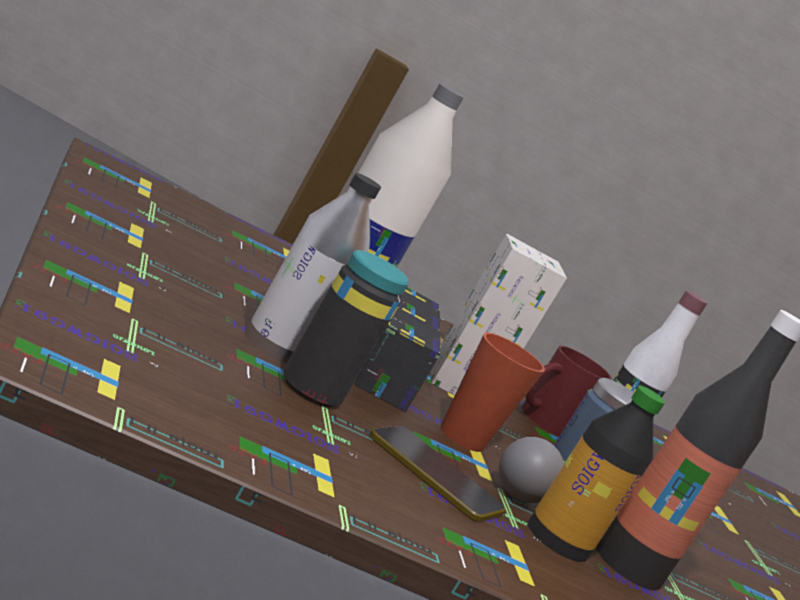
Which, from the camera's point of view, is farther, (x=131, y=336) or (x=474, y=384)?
(x=474, y=384)

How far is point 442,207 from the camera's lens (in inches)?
190.12

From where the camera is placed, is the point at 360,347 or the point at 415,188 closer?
the point at 360,347

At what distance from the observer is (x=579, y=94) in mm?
4703

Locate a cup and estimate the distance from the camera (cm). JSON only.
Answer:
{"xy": [490, 391], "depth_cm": 144.6}

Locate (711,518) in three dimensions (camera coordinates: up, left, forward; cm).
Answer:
(-27.1, -38.6, 172.1)

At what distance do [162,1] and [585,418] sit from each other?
3.52 metres

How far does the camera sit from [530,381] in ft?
4.76

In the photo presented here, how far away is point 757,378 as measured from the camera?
1335 millimetres

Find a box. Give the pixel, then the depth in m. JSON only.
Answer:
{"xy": [499, 307], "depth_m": 1.588}

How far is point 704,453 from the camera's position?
4.381ft

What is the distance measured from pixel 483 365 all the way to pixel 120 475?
57.17 inches

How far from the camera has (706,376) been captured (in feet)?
16.07

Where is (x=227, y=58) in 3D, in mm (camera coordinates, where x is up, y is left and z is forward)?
(830, 593, 4767)

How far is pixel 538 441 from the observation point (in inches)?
54.92

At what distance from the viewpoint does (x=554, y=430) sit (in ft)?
5.54

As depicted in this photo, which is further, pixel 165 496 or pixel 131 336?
pixel 165 496

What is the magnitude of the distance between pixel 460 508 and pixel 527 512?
11.9cm

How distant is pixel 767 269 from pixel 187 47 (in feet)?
7.02
